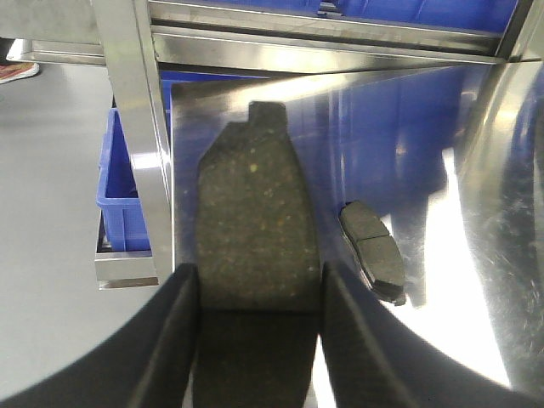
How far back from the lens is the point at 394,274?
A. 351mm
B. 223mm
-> A
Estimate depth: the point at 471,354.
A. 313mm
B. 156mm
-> A
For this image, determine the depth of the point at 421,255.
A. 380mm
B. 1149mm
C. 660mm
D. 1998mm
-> A
